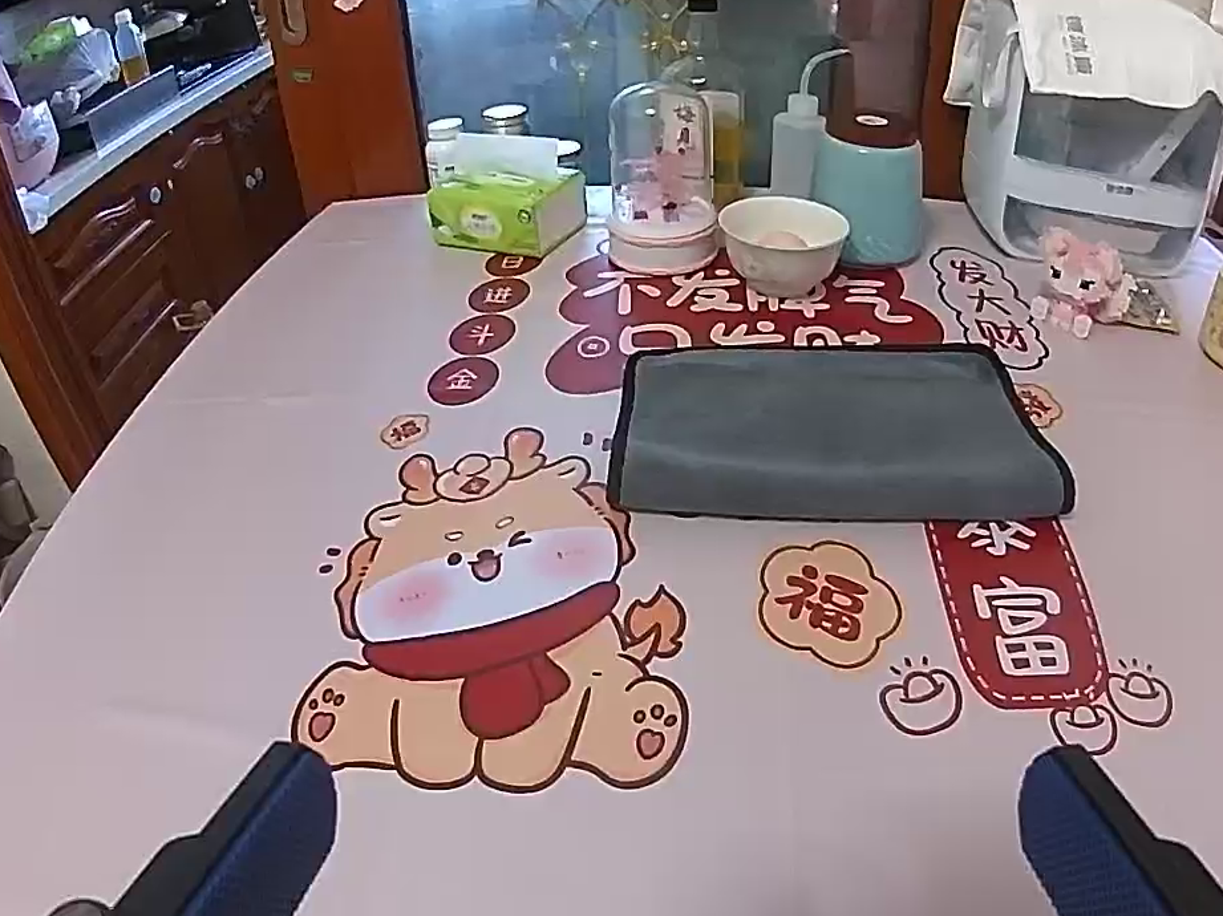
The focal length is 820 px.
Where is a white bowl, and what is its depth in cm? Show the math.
Pixel: (784, 243)
Edges: (722, 242), (839, 252)
Size in the image = √((839 - 722)² + (252 - 242)²) = 117 px
True size ≈ 9.9 cm
Distance = focal length · true size / size in the image = 820 · 9.9 / 117 = 69.4 cm
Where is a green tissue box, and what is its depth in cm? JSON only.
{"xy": [502, 206], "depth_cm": 72.8}
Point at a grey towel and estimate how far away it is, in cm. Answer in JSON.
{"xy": [834, 432], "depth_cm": 53.4}
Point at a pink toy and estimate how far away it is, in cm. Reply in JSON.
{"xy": [1082, 279], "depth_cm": 63.3}
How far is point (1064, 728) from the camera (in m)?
0.384
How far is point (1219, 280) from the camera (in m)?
0.602
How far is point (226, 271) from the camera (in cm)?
175.9
